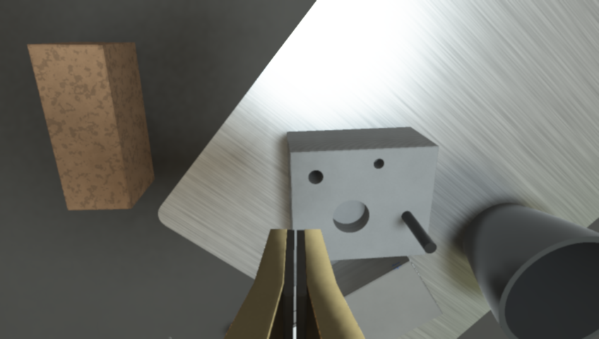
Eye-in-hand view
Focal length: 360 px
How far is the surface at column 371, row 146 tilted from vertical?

about 2°

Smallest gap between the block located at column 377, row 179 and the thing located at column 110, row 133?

about 98 mm

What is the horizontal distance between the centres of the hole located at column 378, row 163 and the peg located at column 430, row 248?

about 43 mm

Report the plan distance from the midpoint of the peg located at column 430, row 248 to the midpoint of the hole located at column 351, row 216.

about 37 mm

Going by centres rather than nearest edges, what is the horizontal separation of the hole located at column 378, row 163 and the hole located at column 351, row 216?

about 40 mm

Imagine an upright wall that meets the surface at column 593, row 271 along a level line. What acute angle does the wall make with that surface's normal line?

about 80°

